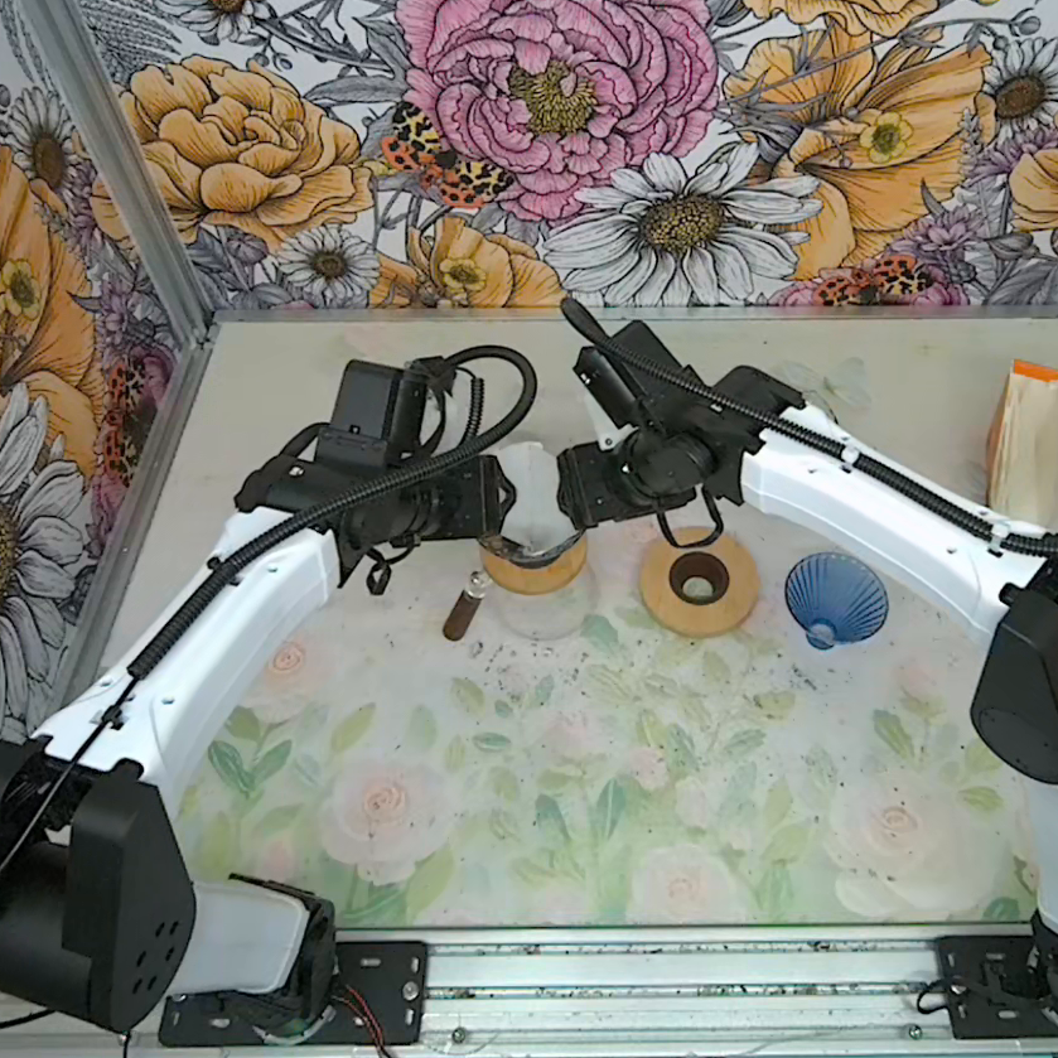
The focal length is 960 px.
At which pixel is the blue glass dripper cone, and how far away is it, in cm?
(830, 613), 95.0 cm
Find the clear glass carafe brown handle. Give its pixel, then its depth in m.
(531, 604), 0.966 m
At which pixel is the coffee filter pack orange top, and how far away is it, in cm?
(1019, 455), 100.3 cm
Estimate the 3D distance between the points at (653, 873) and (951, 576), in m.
0.443
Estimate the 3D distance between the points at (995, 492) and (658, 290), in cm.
48.6
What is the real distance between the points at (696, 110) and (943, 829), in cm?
75.3
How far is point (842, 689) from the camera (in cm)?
92.0
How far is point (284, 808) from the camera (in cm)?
85.0
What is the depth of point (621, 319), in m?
1.272
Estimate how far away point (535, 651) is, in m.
0.942
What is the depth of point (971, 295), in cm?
127.8
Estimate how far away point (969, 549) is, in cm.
52.8
